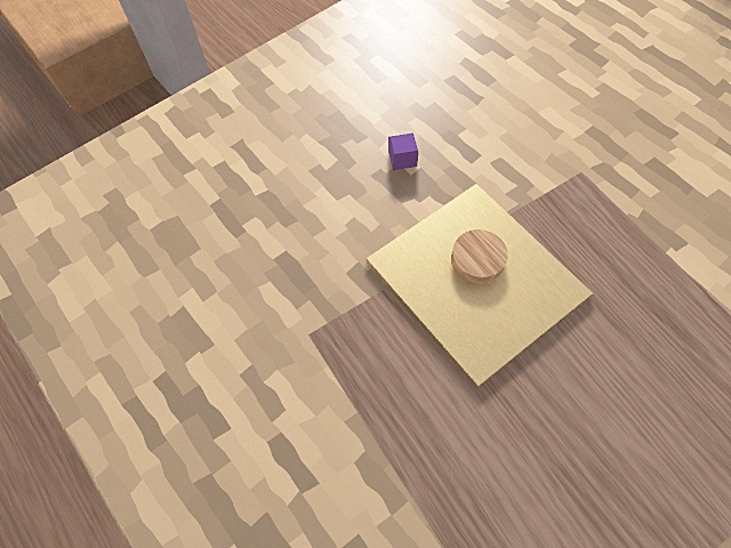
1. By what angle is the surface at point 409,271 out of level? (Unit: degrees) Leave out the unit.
0
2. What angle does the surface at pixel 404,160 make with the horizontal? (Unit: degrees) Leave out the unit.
89
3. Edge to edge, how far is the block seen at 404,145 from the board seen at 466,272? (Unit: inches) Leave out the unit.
2.3
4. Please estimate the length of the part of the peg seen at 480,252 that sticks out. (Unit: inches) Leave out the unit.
0.6
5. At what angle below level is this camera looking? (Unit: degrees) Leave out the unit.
63
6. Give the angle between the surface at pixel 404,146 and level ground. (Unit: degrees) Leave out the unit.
1
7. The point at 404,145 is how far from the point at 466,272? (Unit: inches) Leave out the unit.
6.2
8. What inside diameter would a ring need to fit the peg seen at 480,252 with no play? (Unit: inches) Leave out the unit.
2.0
